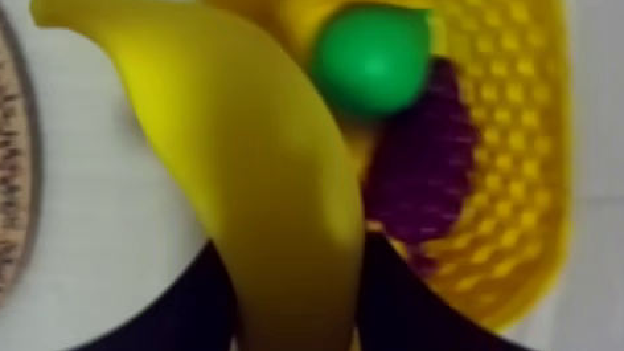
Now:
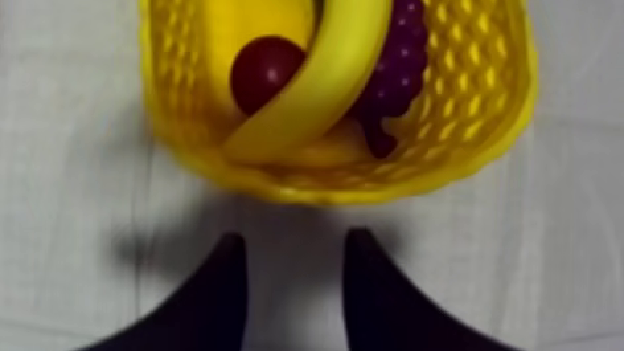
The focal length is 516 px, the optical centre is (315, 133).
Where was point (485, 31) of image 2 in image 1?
[532, 176]
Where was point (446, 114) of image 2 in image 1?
[490, 232]
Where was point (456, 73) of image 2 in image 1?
[503, 199]
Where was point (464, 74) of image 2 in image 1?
[510, 203]
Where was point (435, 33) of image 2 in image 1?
[486, 152]
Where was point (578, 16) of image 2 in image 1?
[623, 95]
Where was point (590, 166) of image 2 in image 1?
[615, 238]
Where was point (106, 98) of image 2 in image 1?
[171, 220]
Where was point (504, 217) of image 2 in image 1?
hidden
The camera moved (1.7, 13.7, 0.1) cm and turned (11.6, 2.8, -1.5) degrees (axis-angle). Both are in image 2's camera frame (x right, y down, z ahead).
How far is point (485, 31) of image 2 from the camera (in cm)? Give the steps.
In image 1: (532, 176)
Lens distortion: too large to triangulate
Depth by eye ≈ 26.3 cm
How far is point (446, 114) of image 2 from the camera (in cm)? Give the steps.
In image 1: (490, 232)
Lens distortion: too large to triangulate
Depth by eye ≈ 29.2 cm
